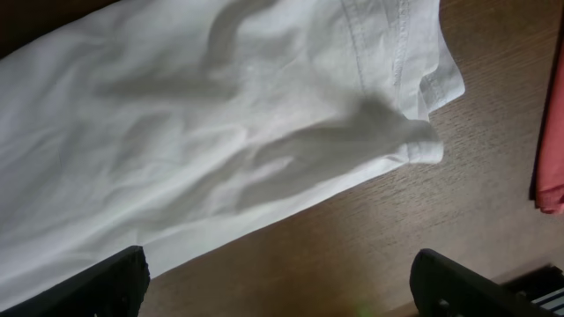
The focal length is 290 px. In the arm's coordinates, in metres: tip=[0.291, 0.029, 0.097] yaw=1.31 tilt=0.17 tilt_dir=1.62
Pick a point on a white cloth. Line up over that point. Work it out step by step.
White cloth: pixel (200, 113)
Where the gripper would land: (254, 152)
Offset right in the image ≈ -0.033 m
Offset up in the image ≈ 0.028 m
Image right, in the arm's axes = (cos(yaw), sin(yaw)) = (cos(1.31), sin(1.31)) = (0.258, 0.966)
Image up, in the arm's axes = (-sin(yaw), cos(yaw)) = (-0.966, 0.258)
Move = offset right × image right + offset up × image up = -0.033 × (0.258, 0.966) + 0.028 × (-0.966, 0.258) = (-0.036, -0.025) m
Goal = tip + move = (0.291, 0.029) + (-0.036, -0.025) = (0.255, 0.004) m
Length of the move = √((-0.036)² + (-0.025)²) = 0.044 m
Lined up to begin with (within 0.02 m)? 0.044 ≥ 0.02, so no
